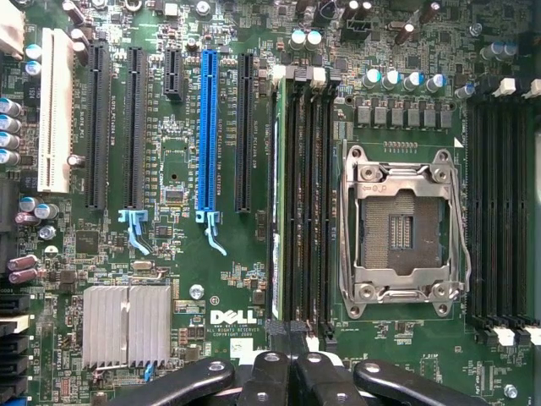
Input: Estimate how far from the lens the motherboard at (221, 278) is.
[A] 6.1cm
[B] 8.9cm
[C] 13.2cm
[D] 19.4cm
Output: [D]
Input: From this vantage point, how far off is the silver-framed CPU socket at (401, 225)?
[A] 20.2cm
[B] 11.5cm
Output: [A]
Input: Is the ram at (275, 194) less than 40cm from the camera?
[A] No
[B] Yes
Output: [B]
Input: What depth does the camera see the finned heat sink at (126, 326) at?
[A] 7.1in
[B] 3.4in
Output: [A]
